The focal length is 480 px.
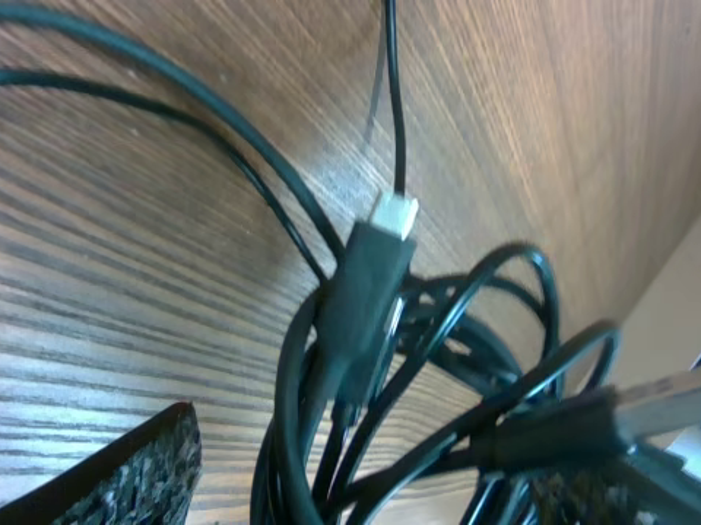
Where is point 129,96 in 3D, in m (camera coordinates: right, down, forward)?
(-0.058, -0.044, 0.126)

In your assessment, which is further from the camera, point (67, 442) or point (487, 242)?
point (487, 242)

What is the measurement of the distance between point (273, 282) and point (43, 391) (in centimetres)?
8.5

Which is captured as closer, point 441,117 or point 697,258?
point 441,117

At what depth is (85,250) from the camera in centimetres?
13.9

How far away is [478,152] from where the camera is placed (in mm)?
246

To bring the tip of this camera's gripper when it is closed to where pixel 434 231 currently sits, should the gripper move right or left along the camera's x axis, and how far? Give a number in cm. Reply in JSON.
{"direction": "right", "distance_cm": 4.3}

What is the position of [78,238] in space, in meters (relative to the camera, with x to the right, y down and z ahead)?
(-0.076, -0.007, 0.136)

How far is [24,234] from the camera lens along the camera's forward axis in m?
0.127

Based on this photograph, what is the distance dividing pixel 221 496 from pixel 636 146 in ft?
1.383

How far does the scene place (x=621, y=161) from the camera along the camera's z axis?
0.397 meters

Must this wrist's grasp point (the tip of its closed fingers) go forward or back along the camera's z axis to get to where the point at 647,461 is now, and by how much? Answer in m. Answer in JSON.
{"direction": "back", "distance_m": 0.026}

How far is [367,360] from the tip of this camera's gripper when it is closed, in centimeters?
3.0

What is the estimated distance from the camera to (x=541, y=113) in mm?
270

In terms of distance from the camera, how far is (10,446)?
15.4cm

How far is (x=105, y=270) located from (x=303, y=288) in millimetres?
83

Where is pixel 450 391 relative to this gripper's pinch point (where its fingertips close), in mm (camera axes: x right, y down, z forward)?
(81, 75, 299)

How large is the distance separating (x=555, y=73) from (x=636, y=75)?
0.121 m

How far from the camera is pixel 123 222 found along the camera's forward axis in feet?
0.467

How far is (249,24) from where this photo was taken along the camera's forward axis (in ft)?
0.450

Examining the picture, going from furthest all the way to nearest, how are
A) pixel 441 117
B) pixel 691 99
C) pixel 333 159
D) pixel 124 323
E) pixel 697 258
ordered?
pixel 697 258
pixel 691 99
pixel 441 117
pixel 333 159
pixel 124 323

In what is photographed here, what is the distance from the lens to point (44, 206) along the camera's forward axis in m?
0.126

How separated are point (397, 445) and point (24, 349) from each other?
0.294 meters

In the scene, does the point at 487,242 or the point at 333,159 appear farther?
the point at 487,242

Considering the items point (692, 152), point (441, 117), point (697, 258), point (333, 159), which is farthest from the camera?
point (697, 258)

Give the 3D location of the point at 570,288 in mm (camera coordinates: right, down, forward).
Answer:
(228, 27, 480)

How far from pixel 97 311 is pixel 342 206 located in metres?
0.098
